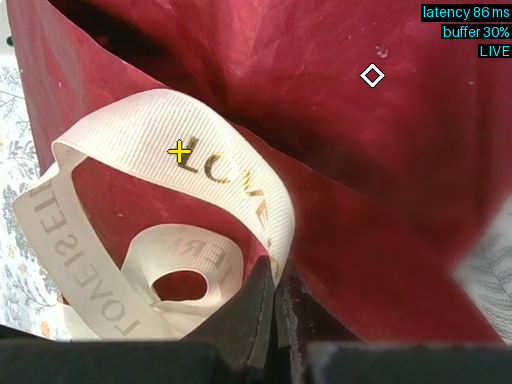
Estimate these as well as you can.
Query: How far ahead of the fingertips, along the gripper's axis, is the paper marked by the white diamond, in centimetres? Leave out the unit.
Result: 2.0
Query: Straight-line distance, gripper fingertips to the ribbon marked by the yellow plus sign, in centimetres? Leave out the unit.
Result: 5.2
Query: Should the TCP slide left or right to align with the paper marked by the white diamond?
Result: right
